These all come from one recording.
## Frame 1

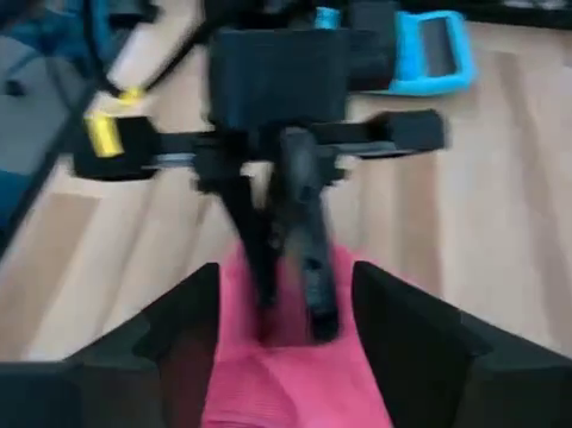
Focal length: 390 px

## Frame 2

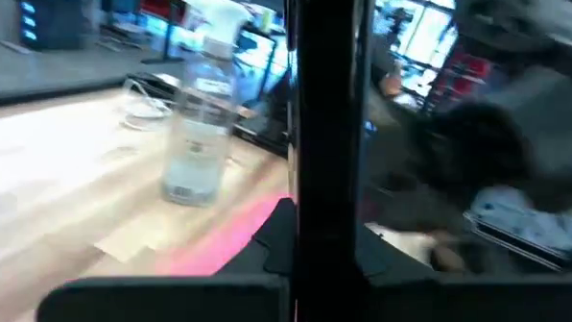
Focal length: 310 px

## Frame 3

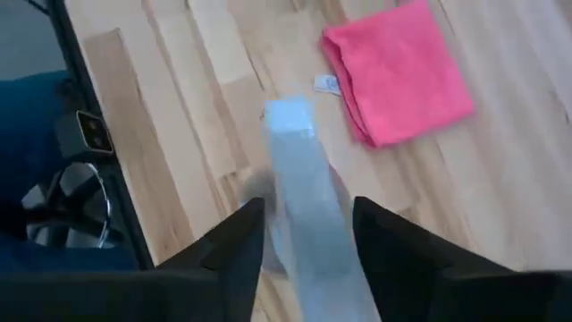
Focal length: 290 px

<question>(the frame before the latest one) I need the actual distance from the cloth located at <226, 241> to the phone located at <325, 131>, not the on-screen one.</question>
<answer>around 0.349 metres</answer>
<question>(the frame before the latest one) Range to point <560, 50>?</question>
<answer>around 0.201 metres</answer>
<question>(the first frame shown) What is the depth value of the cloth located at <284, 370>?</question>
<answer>around 0.224 metres</answer>
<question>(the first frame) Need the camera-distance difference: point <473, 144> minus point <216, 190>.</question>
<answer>around 0.170 metres</answer>
